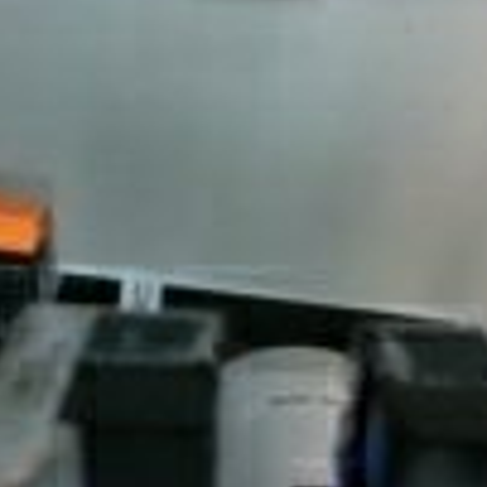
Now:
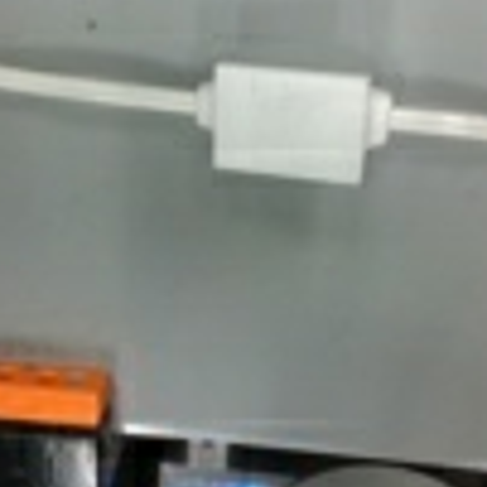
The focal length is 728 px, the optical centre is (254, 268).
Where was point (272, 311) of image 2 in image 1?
[213, 146]
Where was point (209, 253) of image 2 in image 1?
[153, 80]
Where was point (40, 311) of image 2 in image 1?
out of view
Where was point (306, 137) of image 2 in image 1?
out of view
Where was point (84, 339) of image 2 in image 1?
[20, 168]
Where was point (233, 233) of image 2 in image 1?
[178, 61]
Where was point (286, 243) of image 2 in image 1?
[231, 74]
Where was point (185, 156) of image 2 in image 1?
out of view
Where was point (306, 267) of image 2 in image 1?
[248, 101]
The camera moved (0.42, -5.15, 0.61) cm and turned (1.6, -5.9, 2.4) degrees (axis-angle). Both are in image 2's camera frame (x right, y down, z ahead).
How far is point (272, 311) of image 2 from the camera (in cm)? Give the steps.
In image 1: (213, 146)
Lens distortion: small
With the camera's turn undone = (213, 146) rotated by (-1.6, 5.9, -2.4) degrees = (283, 167)
Shift in y = 167 − 311 = -144 px
Pixels from centre = 167 − 268 = -101 px
Depth = (focal length × move down − pixels from centre × move ahead) ÷ shift = (728 × (-5.15) − (-101) × 0.61) ÷ (-144) = (-3749.2 − (-61.61)) ÷ (-144) = -3687.59 ÷ (-144) = 25.6 cm
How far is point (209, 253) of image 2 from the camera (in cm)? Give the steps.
In image 1: (153, 80)
Lens distortion: small
With the camera's turn undone = (153, 80) rotated by (-1.6, 5.9, -2.4) degrees = (222, 106)
Shift in y = 106 − 253 = -147 px
Pixels from centre = 106 − 268 = -162 px
Depth = (focal length × move down − pixels from centre × move ahead) ÷ shift = (728 × (-5.15) − (-162) × 0.61) ÷ (-147) = (-3749.2 − (-98.82)) ÷ (-147) = -3650.38 ÷ (-147) = 24.8 cm
